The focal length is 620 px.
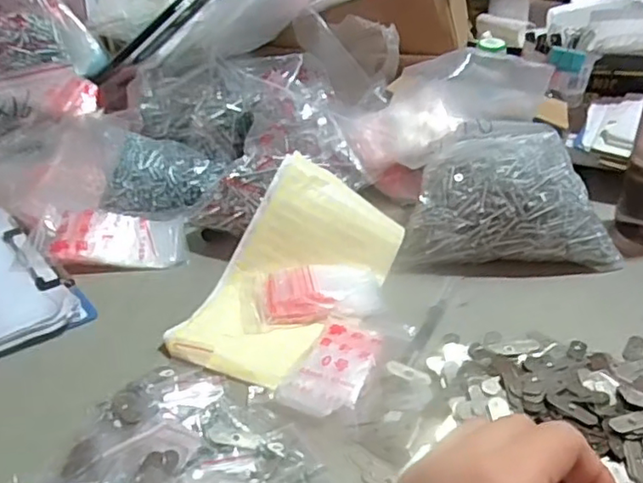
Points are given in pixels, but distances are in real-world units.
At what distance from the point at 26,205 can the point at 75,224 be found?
0.072 m

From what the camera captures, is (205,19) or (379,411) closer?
(379,411)

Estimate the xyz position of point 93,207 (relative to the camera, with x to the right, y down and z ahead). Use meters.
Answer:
(-0.212, -0.032, 0.585)

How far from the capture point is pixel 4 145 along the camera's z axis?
0.665 meters

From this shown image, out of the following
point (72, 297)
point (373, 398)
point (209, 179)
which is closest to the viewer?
point (373, 398)

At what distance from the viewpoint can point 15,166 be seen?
0.656 meters

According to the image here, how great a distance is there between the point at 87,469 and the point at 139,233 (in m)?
0.254

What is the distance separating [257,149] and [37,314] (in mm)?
240

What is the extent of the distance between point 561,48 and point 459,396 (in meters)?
0.507

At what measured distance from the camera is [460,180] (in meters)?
0.541

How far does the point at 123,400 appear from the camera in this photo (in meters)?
0.409

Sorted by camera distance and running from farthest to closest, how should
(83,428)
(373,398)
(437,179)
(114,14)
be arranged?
(114,14) → (437,179) → (373,398) → (83,428)

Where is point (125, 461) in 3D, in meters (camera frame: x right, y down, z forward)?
(-0.113, 0.127, 0.363)

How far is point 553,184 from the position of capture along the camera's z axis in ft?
1.748

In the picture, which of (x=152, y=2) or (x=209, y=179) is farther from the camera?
(x=152, y=2)

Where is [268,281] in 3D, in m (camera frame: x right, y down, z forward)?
(-0.043, 0.033, 0.514)

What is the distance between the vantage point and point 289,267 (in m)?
0.541

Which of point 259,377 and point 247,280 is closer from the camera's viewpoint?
point 259,377

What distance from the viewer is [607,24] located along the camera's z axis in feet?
2.546

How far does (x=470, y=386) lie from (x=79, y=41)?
25.56 inches

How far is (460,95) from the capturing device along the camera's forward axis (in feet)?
1.944

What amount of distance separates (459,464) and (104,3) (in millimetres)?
783

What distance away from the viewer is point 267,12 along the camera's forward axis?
0.664m
